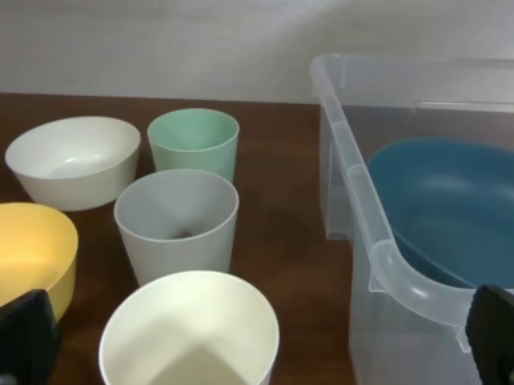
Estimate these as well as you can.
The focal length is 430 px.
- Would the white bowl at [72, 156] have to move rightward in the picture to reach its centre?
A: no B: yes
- B
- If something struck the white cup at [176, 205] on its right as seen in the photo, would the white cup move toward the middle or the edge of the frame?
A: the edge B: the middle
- A
